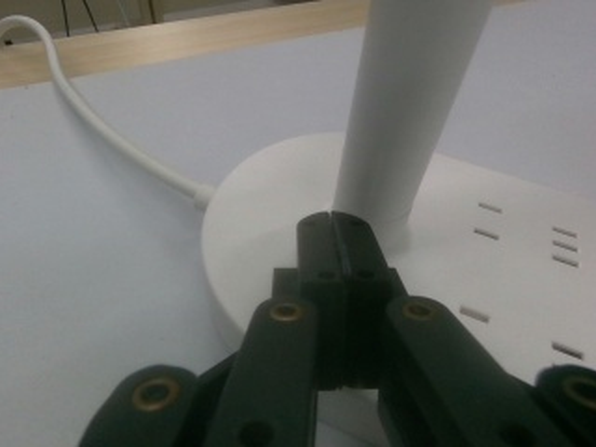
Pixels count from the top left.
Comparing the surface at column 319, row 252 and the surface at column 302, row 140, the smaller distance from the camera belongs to the surface at column 319, row 252.
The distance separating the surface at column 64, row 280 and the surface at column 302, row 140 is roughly 0.10 m.
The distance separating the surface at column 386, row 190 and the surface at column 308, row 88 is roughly 0.16 m.
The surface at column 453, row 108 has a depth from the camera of 0.23 m.
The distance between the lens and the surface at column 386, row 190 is 0.09 m.
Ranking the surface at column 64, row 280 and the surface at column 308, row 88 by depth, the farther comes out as the surface at column 308, row 88.
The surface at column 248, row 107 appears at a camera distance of 0.21 m.
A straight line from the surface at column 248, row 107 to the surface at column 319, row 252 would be 0.15 m long.
